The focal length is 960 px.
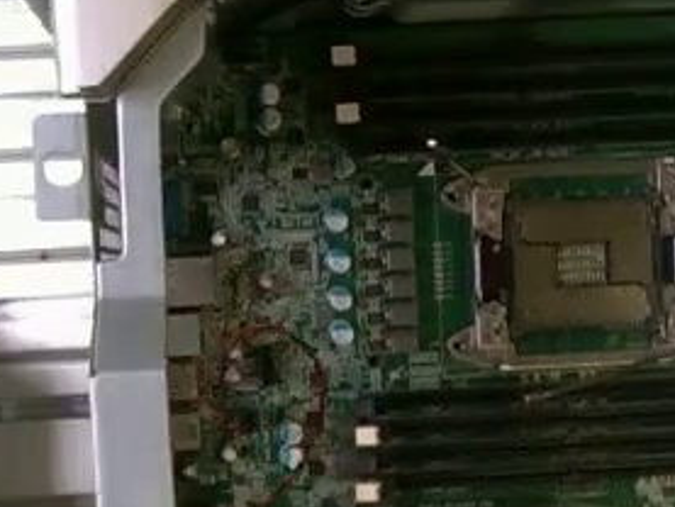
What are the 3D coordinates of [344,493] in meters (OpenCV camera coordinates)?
(0.003, 0.090, 0.358)

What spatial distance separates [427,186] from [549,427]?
0.101m

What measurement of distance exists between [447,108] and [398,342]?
8.8 centimetres

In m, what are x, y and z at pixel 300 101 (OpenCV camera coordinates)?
(-0.014, -0.056, 0.360)

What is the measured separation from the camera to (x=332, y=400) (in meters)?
0.359

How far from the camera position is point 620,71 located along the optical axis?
1.227 feet

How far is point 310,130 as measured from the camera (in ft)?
1.182

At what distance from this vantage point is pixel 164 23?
211mm

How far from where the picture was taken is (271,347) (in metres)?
0.356

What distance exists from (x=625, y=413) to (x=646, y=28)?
0.143 meters

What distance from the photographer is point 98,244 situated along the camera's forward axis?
0.217 m

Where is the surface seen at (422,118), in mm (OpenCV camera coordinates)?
(30, -49, 363)

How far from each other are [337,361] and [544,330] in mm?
78

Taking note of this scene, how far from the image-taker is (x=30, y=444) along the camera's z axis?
36.4cm

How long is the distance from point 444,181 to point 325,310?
65 mm

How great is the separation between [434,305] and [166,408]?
178 mm

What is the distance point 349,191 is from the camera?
362 mm

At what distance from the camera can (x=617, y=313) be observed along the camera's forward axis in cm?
37.1
